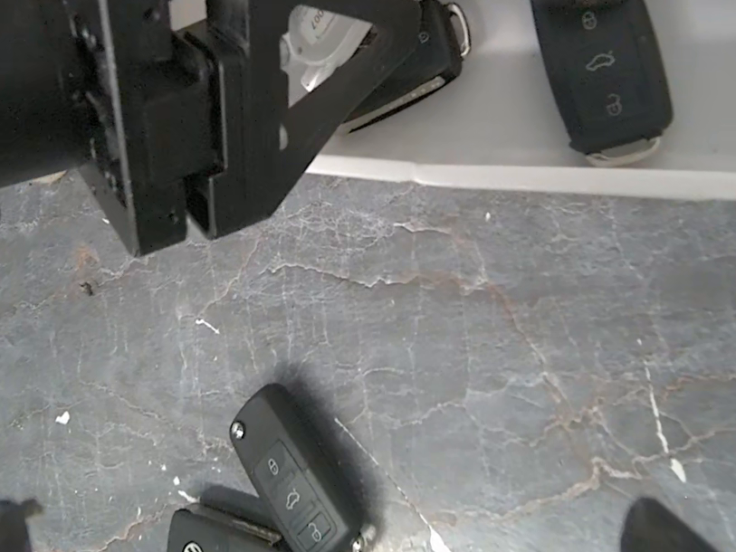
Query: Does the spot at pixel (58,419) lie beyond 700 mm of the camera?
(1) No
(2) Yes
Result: (1) No
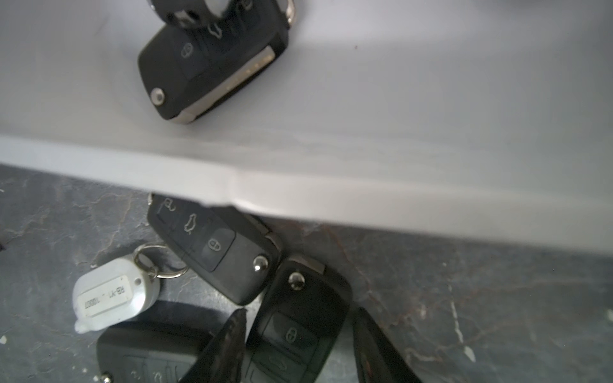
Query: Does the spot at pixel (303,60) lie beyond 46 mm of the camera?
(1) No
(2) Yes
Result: (2) Yes
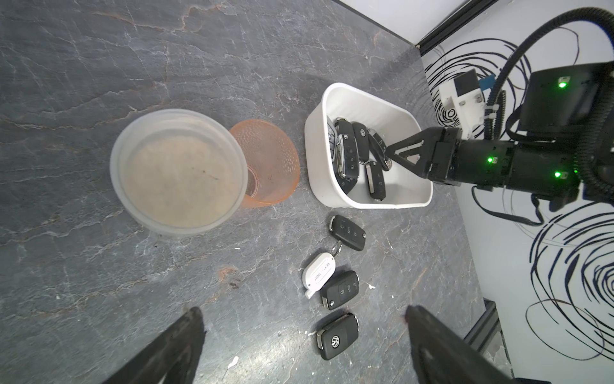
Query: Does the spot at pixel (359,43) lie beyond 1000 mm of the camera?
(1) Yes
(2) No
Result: (2) No
